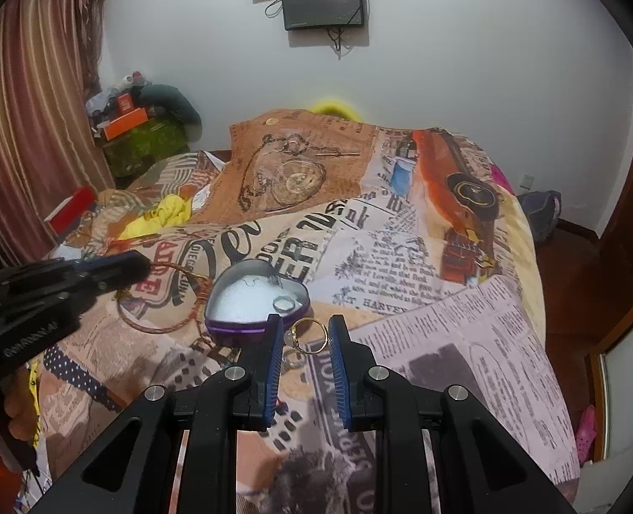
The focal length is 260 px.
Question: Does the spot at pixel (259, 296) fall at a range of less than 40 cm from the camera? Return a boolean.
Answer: True

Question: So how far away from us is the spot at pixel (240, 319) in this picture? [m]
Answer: Maybe 0.218 m.

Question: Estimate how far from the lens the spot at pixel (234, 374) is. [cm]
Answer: Looks like 7.5 cm.

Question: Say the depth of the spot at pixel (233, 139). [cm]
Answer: It's 66.5 cm away.

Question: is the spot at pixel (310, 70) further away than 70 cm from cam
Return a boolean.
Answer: True

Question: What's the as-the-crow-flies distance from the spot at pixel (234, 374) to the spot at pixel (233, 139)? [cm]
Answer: About 72.7 cm.

